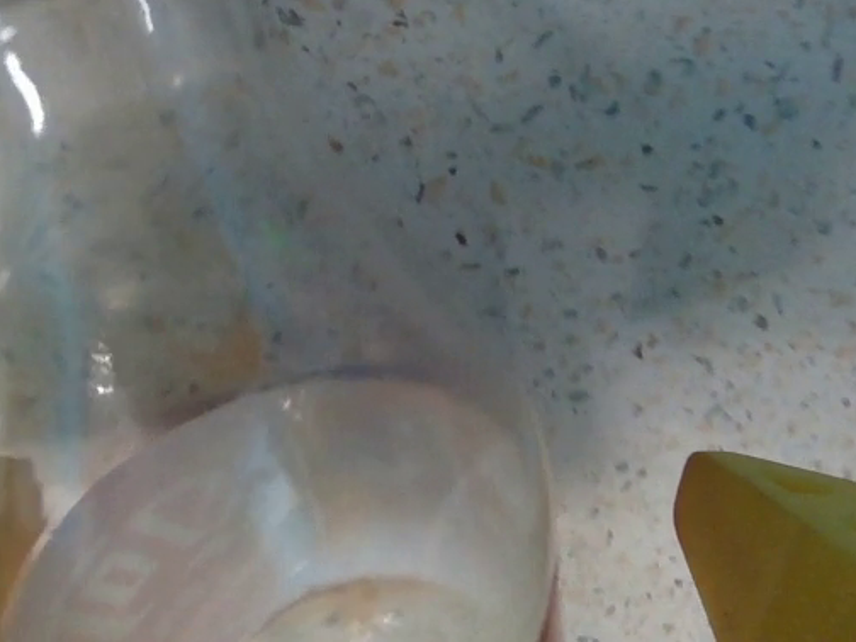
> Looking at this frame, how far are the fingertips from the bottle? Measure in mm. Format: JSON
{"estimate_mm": 19}
